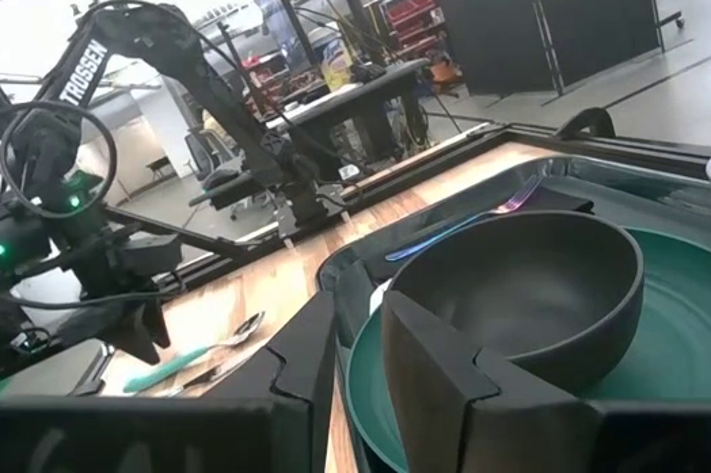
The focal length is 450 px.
[INFO] offset from gripper axis to the plate at (683, 363) (cm): right 20.0, down 10.3
[INFO] jaw tips to the dark bowl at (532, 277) forward along the approach axis (cm): 19.4
[INFO] end effector lateral offset to the dark bowl (cm): right 14.9
